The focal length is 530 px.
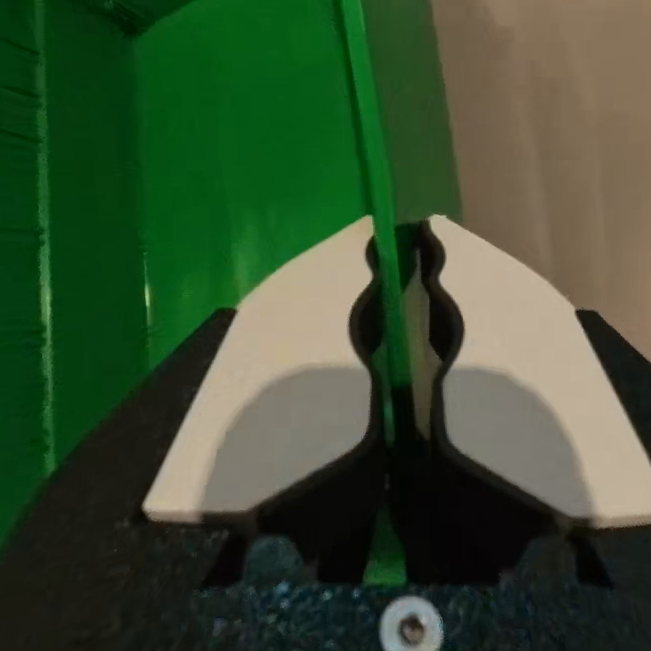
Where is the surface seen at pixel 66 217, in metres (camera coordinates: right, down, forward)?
(-0.120, -0.054, 0.270)

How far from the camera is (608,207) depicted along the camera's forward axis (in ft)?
0.65

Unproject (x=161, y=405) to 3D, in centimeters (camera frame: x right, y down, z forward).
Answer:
(-2.2, 1.0, 8.3)

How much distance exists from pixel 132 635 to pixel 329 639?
18mm

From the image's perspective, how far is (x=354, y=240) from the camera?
0.11 m

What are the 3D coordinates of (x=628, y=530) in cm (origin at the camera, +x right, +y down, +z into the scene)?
(3.6, 2.4, 6.1)

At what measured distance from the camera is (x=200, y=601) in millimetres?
58

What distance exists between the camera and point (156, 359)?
29.0cm

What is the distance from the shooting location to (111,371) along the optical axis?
0.28 m

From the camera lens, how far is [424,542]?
0.390ft

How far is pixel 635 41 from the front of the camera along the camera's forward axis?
193 millimetres

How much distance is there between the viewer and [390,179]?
11.2 centimetres

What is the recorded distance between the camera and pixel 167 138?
28.5 cm
